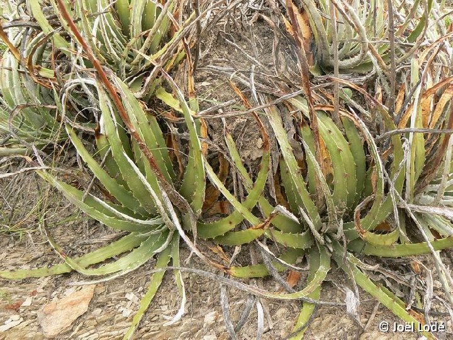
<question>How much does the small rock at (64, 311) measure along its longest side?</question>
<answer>4.5 in.</answer>
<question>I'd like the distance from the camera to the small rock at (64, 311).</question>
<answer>37.2 in.</answer>
